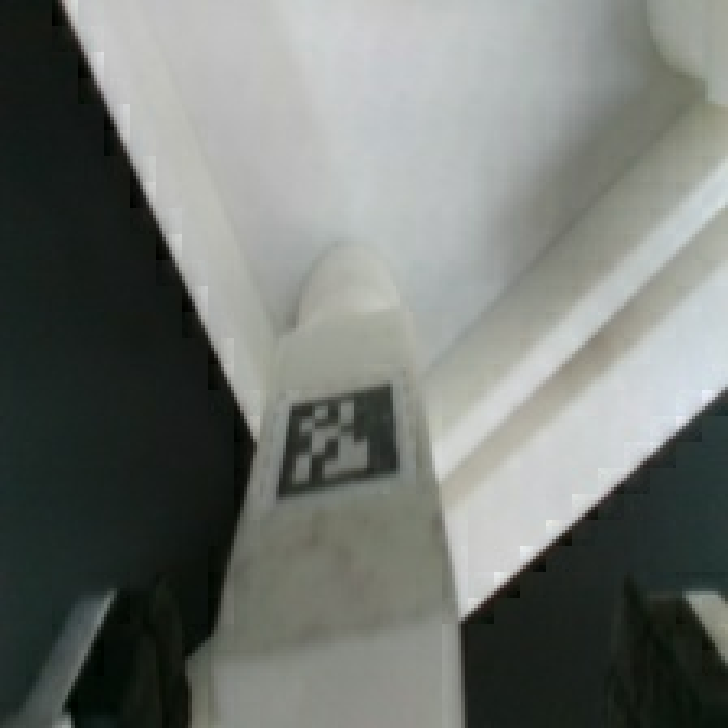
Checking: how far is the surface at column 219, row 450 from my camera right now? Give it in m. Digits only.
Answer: 0.168
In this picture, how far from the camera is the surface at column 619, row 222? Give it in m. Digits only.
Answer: 0.147
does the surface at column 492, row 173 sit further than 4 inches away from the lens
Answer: Yes
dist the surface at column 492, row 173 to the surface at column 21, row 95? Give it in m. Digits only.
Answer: 0.134
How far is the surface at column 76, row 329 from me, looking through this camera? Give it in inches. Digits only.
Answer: 6.1
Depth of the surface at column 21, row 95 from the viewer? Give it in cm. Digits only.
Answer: 14.1
